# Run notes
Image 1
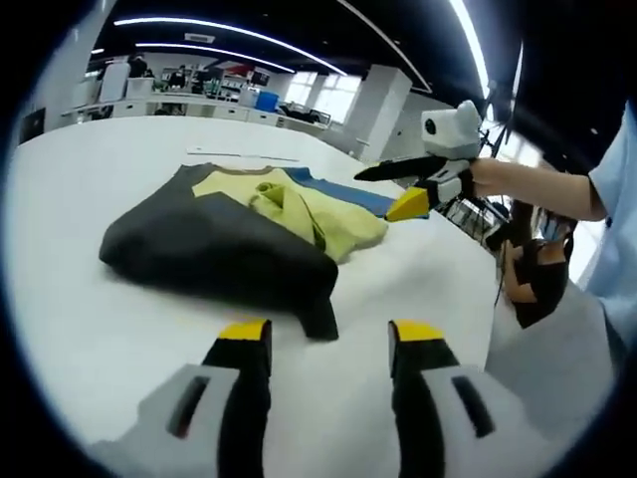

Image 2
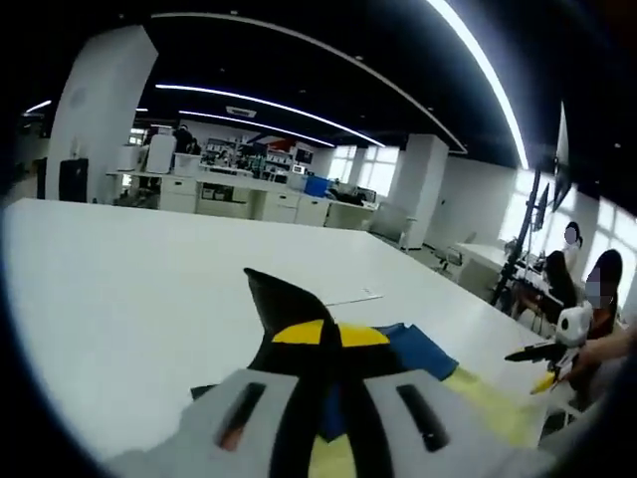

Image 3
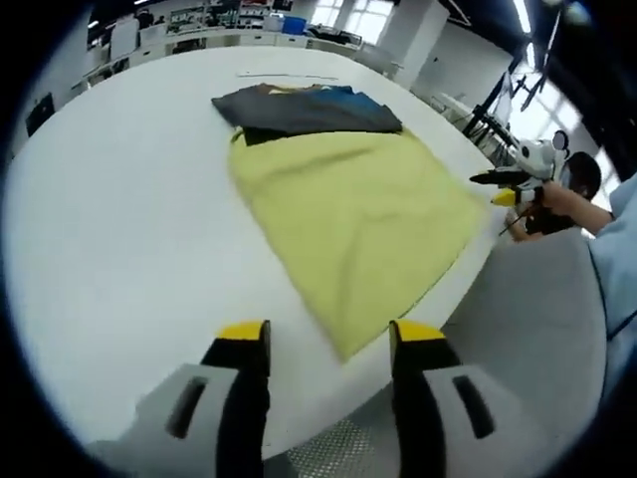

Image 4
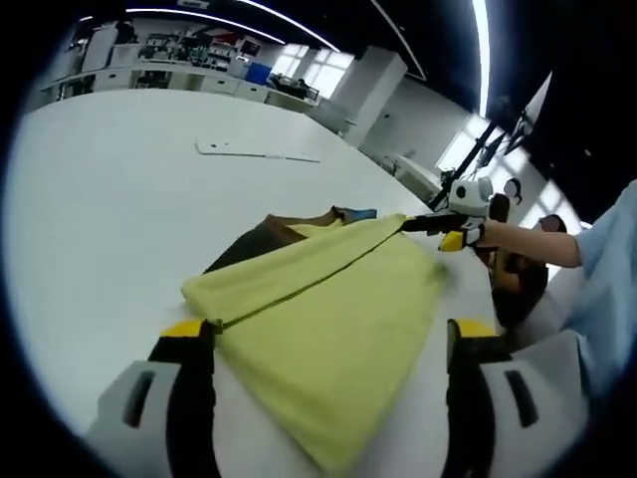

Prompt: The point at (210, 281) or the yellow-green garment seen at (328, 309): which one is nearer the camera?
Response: The point at (210, 281)

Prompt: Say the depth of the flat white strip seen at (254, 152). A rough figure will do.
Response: Around 352 mm

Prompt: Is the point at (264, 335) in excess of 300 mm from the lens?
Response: No

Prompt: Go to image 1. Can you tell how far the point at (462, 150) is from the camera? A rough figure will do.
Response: Around 206 mm

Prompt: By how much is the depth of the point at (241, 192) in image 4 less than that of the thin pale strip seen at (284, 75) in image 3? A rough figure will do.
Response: 149 mm

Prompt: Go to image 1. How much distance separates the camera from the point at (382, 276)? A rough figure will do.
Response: Around 240 mm

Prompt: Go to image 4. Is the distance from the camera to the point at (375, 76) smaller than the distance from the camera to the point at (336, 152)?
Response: No

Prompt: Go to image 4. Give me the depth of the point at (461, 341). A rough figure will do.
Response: Around 75 mm

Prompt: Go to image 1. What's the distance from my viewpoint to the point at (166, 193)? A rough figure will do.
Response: Around 206 mm

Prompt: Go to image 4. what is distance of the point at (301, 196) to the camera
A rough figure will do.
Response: Around 316 mm

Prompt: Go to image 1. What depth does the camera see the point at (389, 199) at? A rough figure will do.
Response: Around 549 mm

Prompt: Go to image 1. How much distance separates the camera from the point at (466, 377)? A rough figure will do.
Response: Around 51 mm

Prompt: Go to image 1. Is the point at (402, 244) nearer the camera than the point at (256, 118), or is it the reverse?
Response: The point at (402, 244)

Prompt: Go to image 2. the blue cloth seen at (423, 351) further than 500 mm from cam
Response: No

